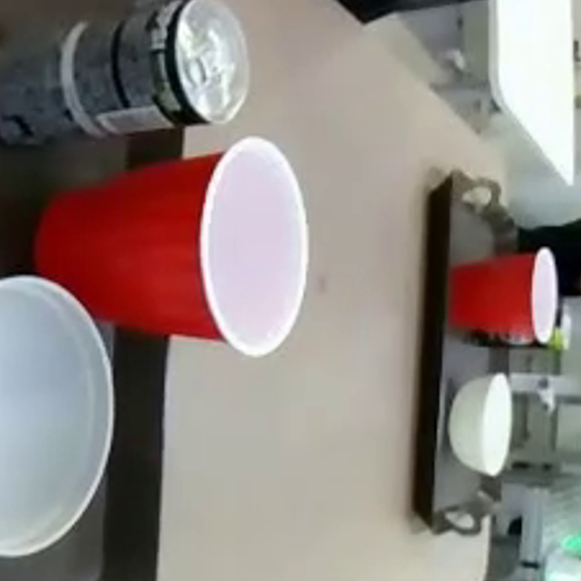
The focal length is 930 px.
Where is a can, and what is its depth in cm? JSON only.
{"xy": [160, 68], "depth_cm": 33.5}
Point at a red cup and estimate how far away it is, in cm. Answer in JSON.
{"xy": [181, 248], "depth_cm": 37.5}
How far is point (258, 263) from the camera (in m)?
0.434
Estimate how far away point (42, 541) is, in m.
0.376
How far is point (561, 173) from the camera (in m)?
1.619
